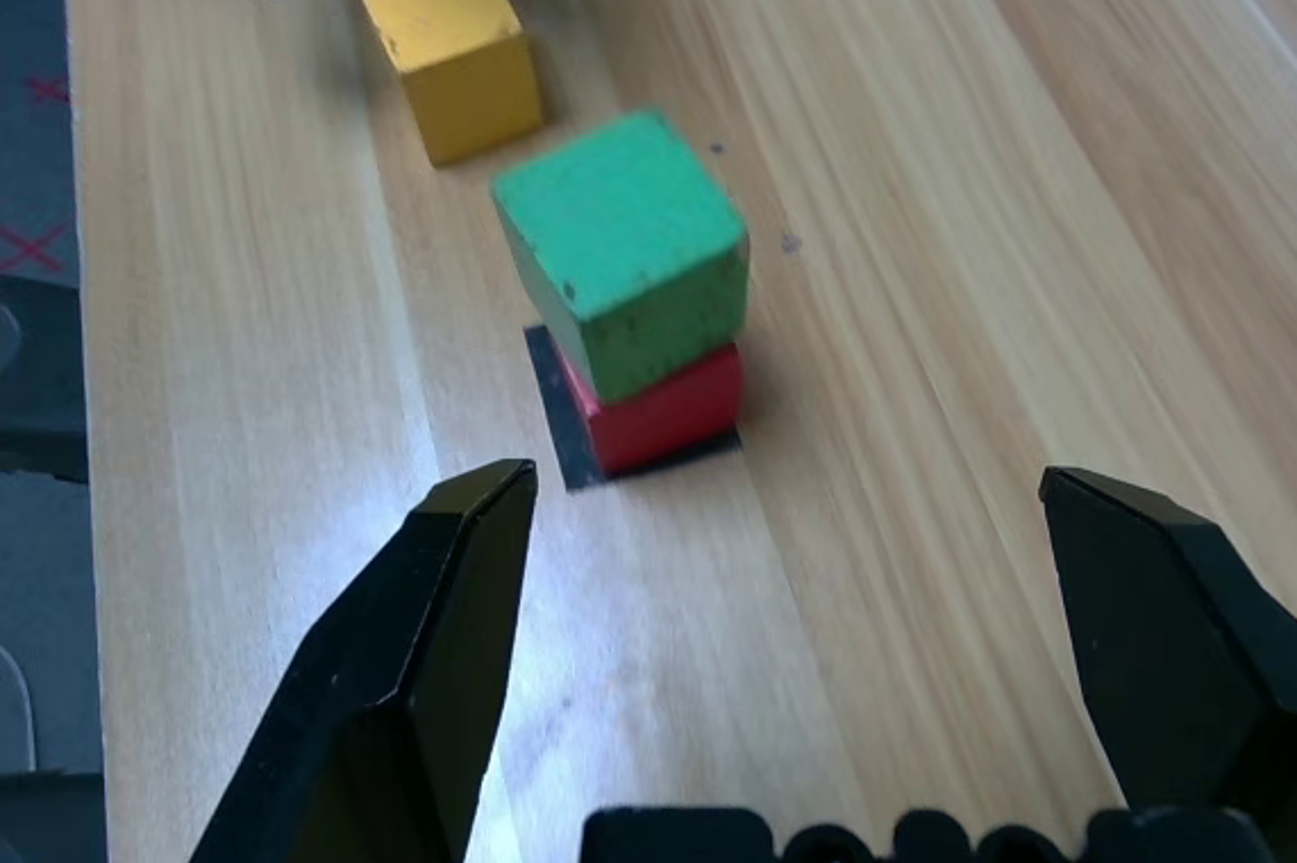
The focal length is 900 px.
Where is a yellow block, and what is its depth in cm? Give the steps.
Location: (450, 32)
Endpoints: (399, 76), (519, 25)
Apparent span = √((519 - 399)² + (76 - 25)²) = 130 px
Real span ≈ 3.7 cm
Depth = focal length × real span / apparent span = 900 × 3.7 / 130 = 25.6 cm
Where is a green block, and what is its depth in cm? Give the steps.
Location: (628, 241)
Endpoints: (573, 141), (691, 359)
Apparent span = √((691 - 573)² + (359 - 141)²) = 248 px
Real span ≈ 5.3 cm
Depth = focal length × real span / apparent span = 900 × 5.3 / 248 = 19.2 cm
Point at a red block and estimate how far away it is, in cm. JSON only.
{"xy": [693, 405], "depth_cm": 22.6}
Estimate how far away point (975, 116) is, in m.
0.298
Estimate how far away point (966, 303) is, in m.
0.268
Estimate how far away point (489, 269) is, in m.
0.272
